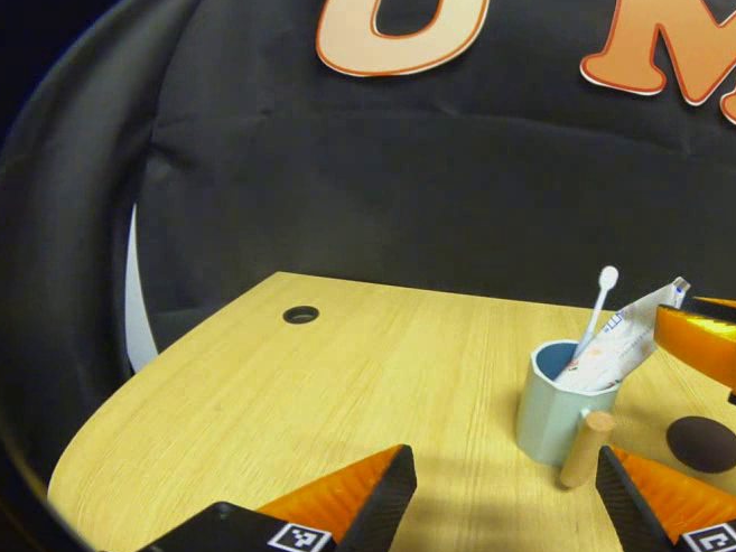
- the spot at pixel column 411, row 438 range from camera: 0.295 meters
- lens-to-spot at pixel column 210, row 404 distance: 0.354 meters
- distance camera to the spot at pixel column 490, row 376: 0.371 meters
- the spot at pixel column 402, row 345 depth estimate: 0.453 meters
